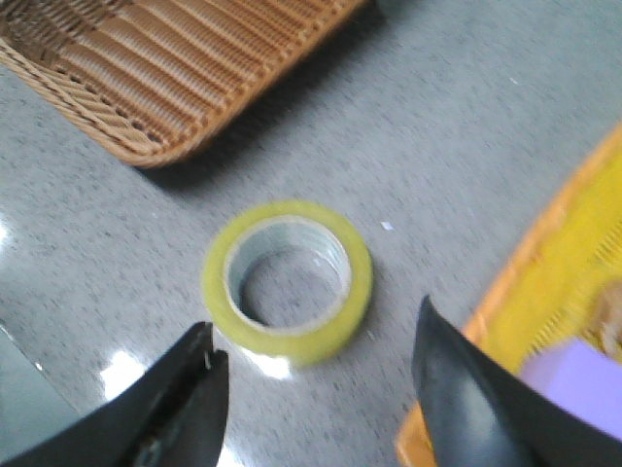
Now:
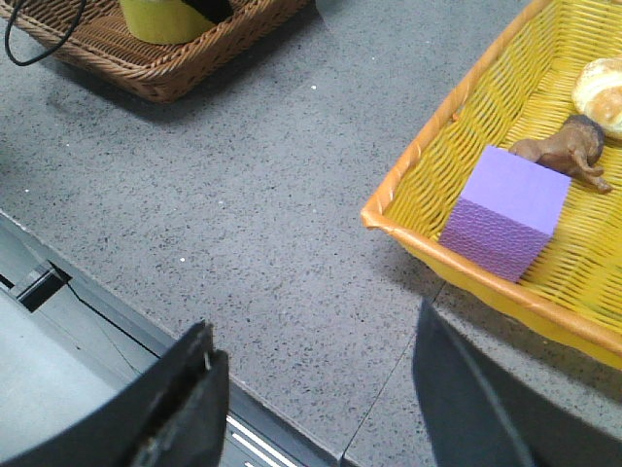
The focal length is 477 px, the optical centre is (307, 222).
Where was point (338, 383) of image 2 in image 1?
out of view
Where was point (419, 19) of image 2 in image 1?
[504, 42]
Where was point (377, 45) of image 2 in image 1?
[446, 82]
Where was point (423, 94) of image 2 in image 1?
[497, 170]
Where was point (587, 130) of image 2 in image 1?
out of view
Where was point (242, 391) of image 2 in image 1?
out of view
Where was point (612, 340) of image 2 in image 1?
out of view
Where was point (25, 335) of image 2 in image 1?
hidden
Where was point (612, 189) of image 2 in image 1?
out of view
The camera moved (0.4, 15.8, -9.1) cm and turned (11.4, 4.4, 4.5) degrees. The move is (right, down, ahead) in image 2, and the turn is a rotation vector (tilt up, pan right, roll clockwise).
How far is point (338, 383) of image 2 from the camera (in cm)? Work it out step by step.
In image 1: out of view, so can't triangulate
Estimated depth ≈ 31.1 cm
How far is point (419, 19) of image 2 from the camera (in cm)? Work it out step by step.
In image 1: (504, 42)
Lens distortion: small
Corrected for the turn = (504, 42) rotated by (-11.4, -4.4, -4.5) degrees = (443, 135)
Disparity in y = 135 - 19 = 116 px
Pixels from centre = 135 - 222 = -87 px
Depth = (focal length * move down - pixels from centre * move ahead) / disparity = (477 * 15.8 - (-87) * (-9.1)) / 116 = (7536.6 - 791.7) / 116 = 6744.9 / 116 = 58.1 cm
